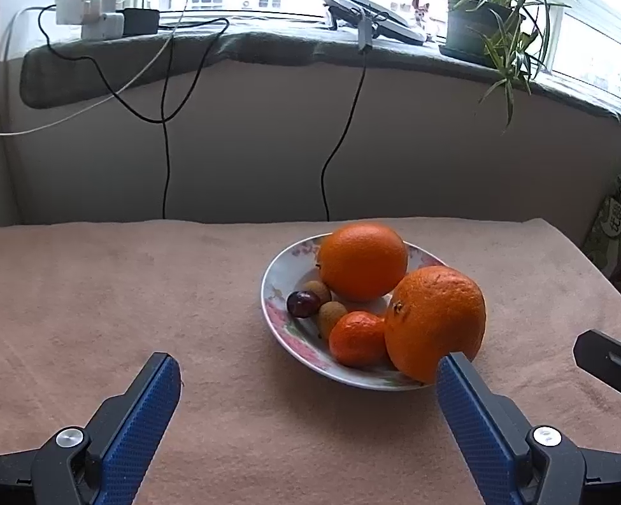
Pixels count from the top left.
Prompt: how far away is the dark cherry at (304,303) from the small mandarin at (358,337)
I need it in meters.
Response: Around 0.054 metres.

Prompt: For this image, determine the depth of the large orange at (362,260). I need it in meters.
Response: Around 0.305 metres.

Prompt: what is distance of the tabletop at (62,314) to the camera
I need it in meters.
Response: Around 0.285 metres.

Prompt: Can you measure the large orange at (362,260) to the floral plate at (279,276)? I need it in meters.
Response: Around 0.070 metres.

